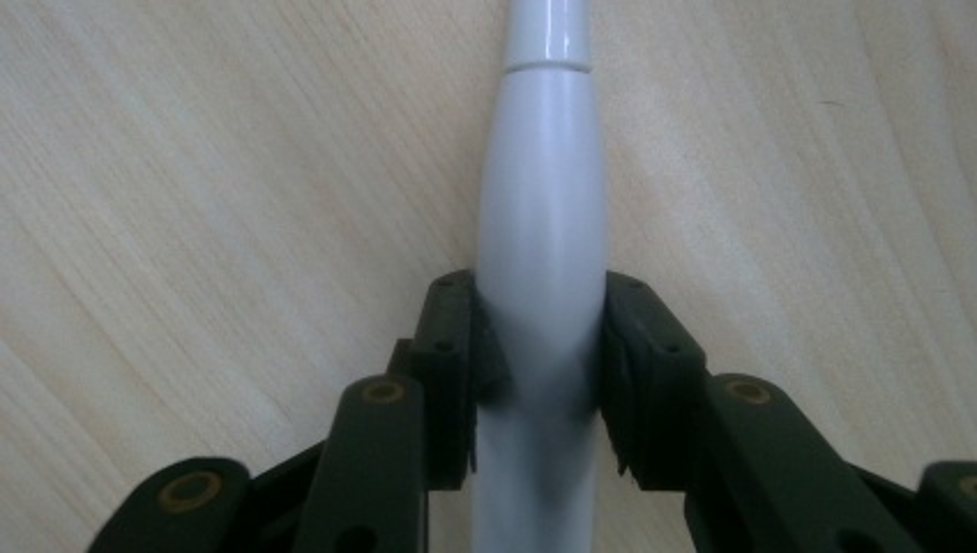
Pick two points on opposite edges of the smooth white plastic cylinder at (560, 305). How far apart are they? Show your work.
Real size ~ 1.9 cm
Edge pixels: (484, 305), (602, 306)
Size in pixels = sqrt((602 - 484)**2 + (306 - 305)**2) = 118 px
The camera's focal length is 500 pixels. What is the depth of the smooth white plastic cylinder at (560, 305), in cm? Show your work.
Depth = focal length * real size / size in pixels = 500 * 1.9 / 118 = 8.1 cm
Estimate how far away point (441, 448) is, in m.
0.072
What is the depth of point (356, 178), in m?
0.107
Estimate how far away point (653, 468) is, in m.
0.074
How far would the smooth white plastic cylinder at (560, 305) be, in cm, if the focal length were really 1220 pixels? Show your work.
Depth = focal length * real size / size in pixels = 1220 * 1.9 / 118 = 19.6 cm
